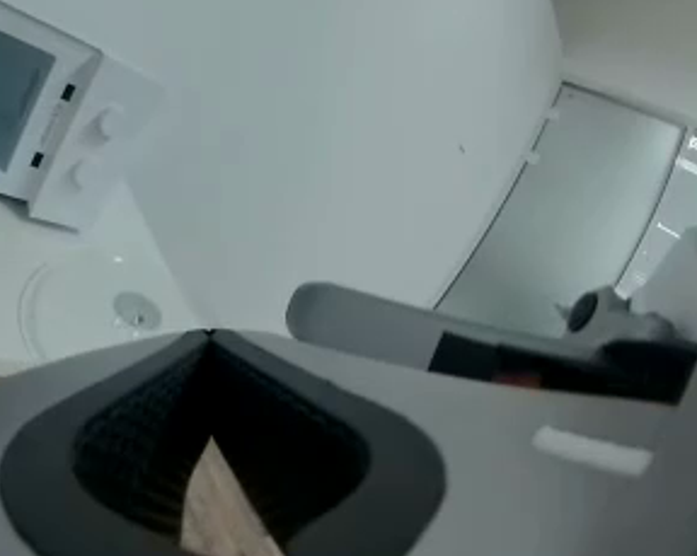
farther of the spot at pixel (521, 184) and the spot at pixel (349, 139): spot at pixel (521, 184)
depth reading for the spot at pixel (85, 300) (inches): 14.0
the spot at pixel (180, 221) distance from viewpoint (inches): 36.9
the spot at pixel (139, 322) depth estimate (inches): 15.6
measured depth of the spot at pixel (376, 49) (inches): 42.0
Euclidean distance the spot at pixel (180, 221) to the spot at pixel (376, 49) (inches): 32.9
